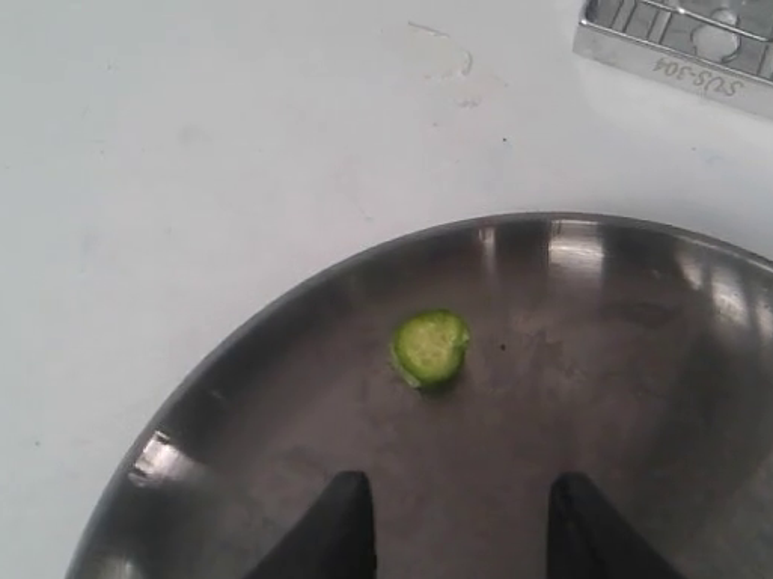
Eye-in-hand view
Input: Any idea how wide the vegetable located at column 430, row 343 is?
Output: Around 2.2 cm, I'd say.
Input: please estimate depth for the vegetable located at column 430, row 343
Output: 21.7 cm from the camera.
